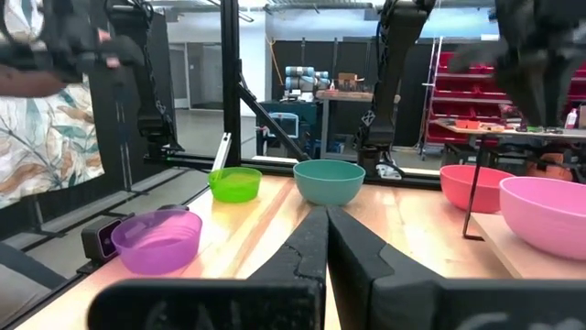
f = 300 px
the pink bowl seen at (532, 206) range from camera = 34.6 cm
the pink bowl seen at (532, 206) lateral position vs fingertips = 27.1 cm right
